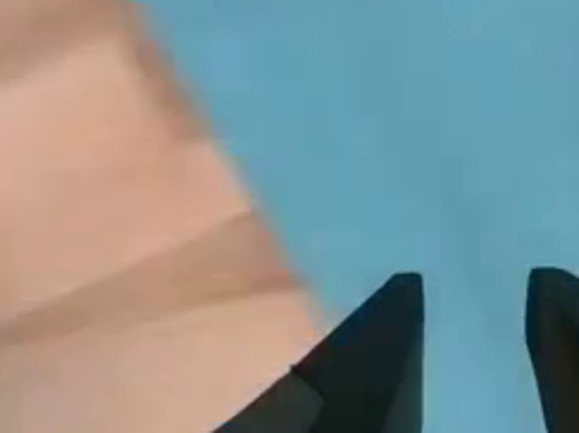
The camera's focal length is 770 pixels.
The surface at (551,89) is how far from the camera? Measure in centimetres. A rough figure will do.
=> ~15 centimetres
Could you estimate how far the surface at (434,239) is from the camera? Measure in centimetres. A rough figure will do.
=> ~17 centimetres
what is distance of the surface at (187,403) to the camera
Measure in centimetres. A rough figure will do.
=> ~19 centimetres
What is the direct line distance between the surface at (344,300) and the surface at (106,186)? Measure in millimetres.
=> ~57 millimetres
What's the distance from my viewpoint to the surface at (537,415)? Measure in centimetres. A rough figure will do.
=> ~18 centimetres
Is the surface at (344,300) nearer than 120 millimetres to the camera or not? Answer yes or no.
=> no
